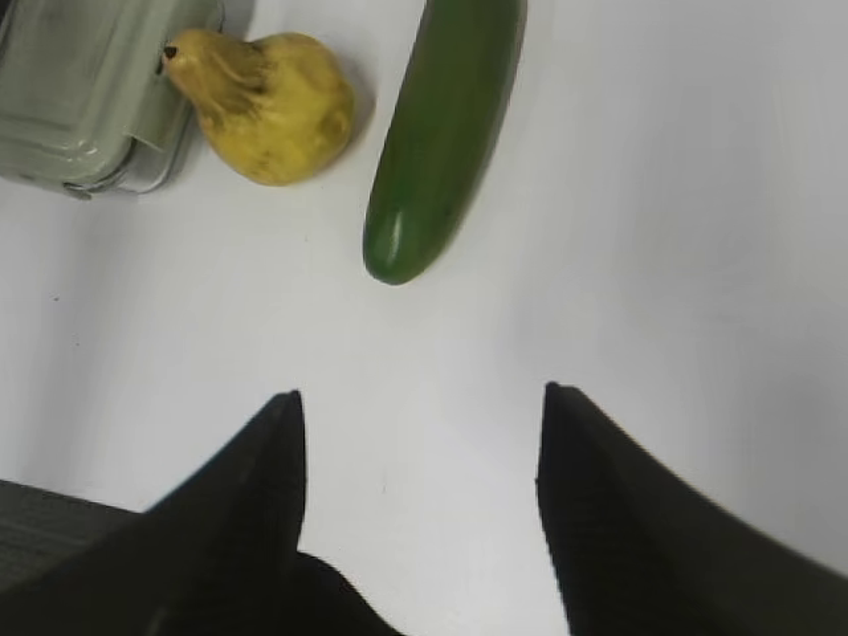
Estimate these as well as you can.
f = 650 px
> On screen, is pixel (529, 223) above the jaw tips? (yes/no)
Yes.
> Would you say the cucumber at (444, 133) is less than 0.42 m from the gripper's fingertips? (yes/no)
Yes.
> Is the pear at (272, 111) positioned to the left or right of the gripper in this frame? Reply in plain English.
Left.
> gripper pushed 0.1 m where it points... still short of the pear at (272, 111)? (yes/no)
Yes.
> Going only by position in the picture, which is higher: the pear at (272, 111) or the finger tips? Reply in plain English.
In the picture, the pear at (272, 111) appears higher than the finger tips.
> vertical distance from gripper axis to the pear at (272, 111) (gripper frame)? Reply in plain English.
I'd say 0.027 m up.
